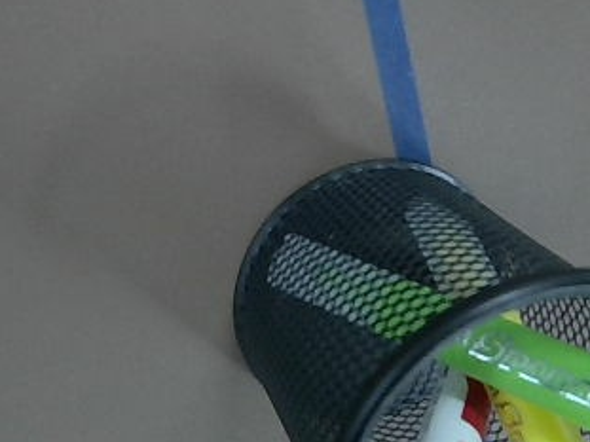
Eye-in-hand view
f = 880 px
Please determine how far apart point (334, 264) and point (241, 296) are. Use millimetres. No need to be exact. 40 mm
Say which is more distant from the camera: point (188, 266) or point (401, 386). point (188, 266)
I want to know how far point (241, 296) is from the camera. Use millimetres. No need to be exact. 243 mm
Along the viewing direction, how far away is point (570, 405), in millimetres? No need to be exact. 176 mm
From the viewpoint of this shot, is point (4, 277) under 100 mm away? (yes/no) no
